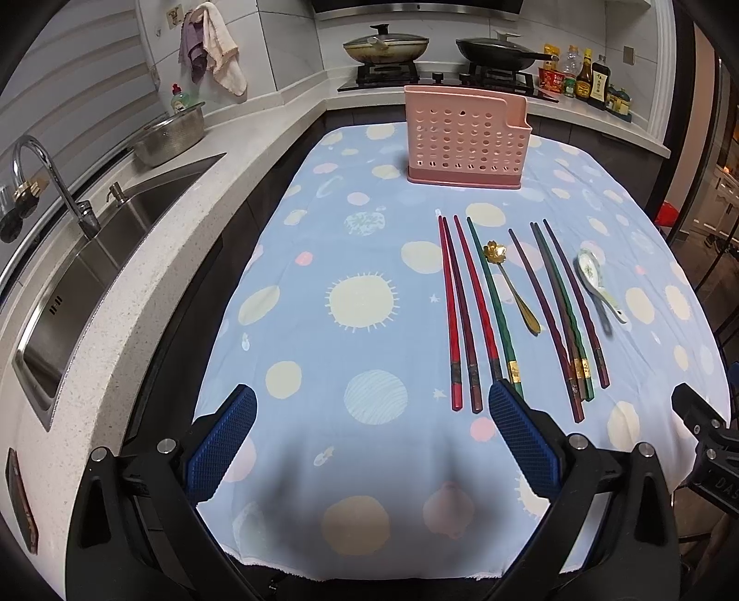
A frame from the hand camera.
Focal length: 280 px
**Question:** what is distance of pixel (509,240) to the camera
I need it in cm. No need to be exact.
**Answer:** About 31 cm.

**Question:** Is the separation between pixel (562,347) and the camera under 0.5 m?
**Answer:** Yes.

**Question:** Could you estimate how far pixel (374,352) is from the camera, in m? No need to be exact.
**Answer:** About 0.24 m.

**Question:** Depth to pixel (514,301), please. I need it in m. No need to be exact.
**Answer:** About 0.25 m.

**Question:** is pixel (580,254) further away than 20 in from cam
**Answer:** No.

